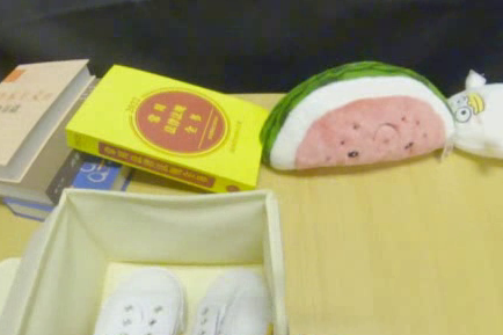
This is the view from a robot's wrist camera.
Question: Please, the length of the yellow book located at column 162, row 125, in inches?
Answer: 9.6 in

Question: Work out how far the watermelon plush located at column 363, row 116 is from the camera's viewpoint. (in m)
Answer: 0.432 m

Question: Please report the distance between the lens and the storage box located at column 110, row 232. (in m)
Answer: 0.341 m

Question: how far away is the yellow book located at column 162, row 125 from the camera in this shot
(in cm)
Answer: 46.1 cm

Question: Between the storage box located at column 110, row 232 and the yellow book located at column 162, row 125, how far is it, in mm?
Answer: 185 mm

